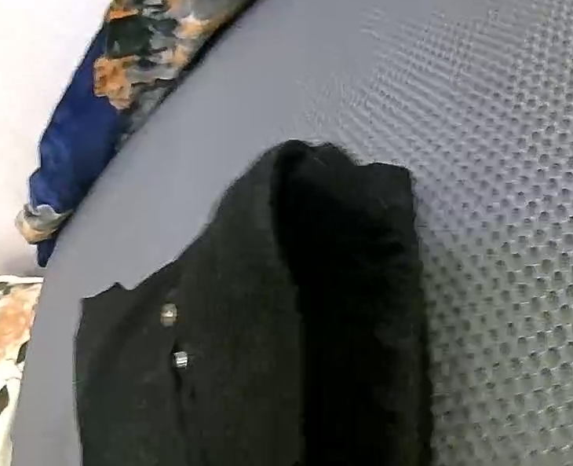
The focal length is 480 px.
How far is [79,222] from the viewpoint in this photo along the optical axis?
672mm

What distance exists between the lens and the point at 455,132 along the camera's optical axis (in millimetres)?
181

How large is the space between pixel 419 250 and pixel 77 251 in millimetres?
558

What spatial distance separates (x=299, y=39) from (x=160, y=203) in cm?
17.6

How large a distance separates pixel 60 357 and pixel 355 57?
0.456m

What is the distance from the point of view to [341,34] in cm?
28.6

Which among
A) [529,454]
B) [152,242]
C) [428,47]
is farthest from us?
[152,242]

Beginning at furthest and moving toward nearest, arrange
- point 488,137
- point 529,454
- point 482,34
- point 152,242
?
point 152,242 > point 482,34 > point 488,137 > point 529,454

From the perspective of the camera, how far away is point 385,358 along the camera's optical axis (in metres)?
0.132

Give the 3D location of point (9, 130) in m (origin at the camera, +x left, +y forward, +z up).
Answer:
(0.461, 0.714, 0.201)

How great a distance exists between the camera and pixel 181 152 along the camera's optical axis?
1.363 ft

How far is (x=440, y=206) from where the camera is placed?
171 mm

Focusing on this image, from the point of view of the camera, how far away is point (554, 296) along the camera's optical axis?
0.123m

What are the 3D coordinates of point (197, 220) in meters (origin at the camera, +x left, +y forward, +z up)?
(0.061, 0.330, 0.010)

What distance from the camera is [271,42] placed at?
368 mm

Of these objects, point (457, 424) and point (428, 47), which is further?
point (428, 47)

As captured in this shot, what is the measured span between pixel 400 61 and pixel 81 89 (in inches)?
17.70

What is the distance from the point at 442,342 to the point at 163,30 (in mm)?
449

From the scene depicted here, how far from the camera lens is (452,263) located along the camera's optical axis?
0.509ft

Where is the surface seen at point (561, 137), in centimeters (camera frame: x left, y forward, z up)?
(-8.9, 14.2, 3.7)

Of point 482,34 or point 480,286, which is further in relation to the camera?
point 482,34

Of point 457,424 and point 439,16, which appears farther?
point 439,16

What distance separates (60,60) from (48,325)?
0.377 m
